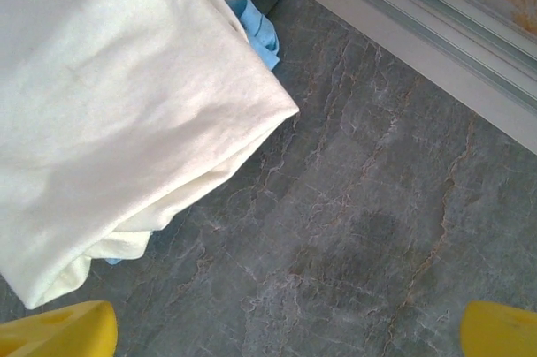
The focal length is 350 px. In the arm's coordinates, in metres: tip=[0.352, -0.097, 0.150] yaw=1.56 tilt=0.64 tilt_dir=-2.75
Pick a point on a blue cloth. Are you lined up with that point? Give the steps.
Blue cloth: at (260, 30)
Going straight down, the gripper lands at: (346, 268)
Error right in the image ≈ -0.050 m
Error up in the image ≈ 0.155 m
Image right, in the arm's axes = (cos(yaw), sin(yaw)) = (cos(1.56), sin(1.56)) = (0.011, 1.000)
Image up, in the arm's axes = (-sin(yaw), cos(yaw)) = (-1.000, 0.011)
Move = error right × image right + error up × image up = -0.050 × (0.011, 1.000) + 0.155 × (-1.000, 0.011) = (-0.156, -0.048) m
New position = tip + move = (0.352, -0.097) + (-0.156, -0.048) = (0.196, -0.145) m
Distance to move = √((-0.156)² + (-0.048)²) = 0.163 m
Lined up (within 0.02 m)? 0.163 ≥ 0.02, so no
